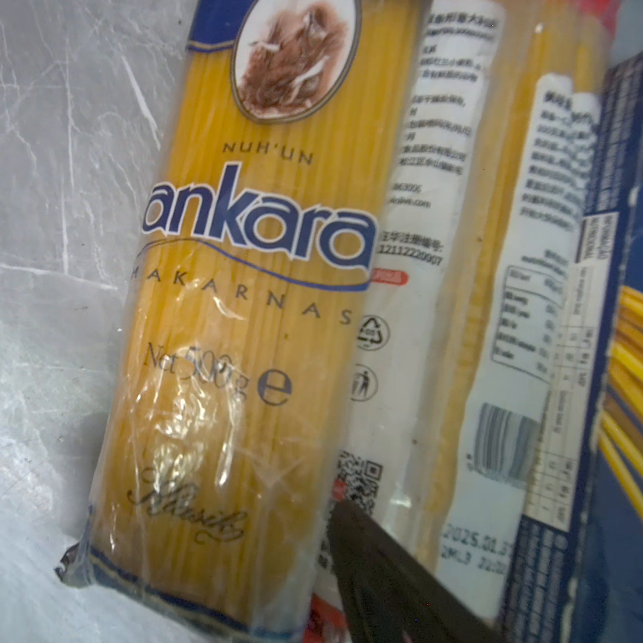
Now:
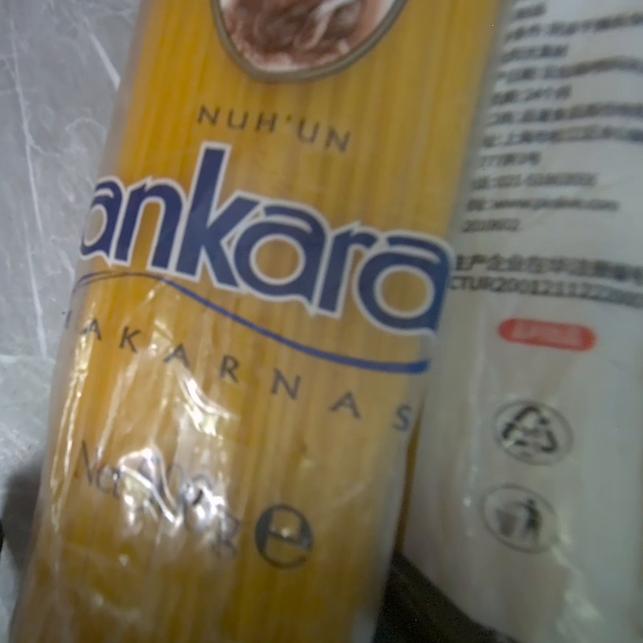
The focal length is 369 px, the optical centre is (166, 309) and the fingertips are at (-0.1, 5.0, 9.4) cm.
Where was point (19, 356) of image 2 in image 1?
[48, 270]
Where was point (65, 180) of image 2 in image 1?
[94, 153]
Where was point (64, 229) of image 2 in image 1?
[89, 186]
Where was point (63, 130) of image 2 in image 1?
[96, 119]
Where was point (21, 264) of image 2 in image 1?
[56, 206]
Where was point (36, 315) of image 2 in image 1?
[63, 244]
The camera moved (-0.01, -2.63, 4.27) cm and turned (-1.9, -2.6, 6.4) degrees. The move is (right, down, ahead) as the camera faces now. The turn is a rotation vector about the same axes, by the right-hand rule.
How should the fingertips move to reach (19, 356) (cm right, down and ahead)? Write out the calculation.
Match in image 1: (48, 270)
Lens distortion: small
With the camera's turn undone = (48, 270) rotated by (1.9, 2.6, -6.4) degrees = (62, 271)
Shift in y = 271 - 356 = -85 px
Pixels from centre = 271 - 309 = -38 px
Depth = (focal length * move down - pixels from centre * move ahead) / shift = (369 * (-2.63) - (-38) * 4.27) / (-85) = (-970.47 - (-162.26)) / (-85) = -808.21 / (-85) = 9.5 cm
Right of the camera = (x - centre x) * depth / focal length = (19 - 166) * 9.5 / 369 = -3.8 cm
Down from the camera = (y - centre y) * depth / focal length = (356 - 309) * 9.5 / 369 = 1.2 cm
From the fingertips = (right, down, depth) - fingertips = (-3.8, 1.2, 9.5) - (-0.1, 5.0, 9.4) = (-3.7, -3.8, 0.1) cm
Would closing now pinch that exact spot? no
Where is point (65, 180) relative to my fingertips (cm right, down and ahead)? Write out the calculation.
Match in image 1: (94, 153)
Lens distortion: small, but non-square pixels can throw off triangulation
Estimated depth ~ 10.6 cm
Right of the camera ~ -2.9 cm
Down from the camera ~ -3.5 cm
From the fingertips = (right, down, depth) - fingertips = (-2.9, -3.5, 10.6) - (-0.1, 5.0, 9.4) = (-2.8, -8.5, 1.2) cm
Would closing now pinch that exact spot? no
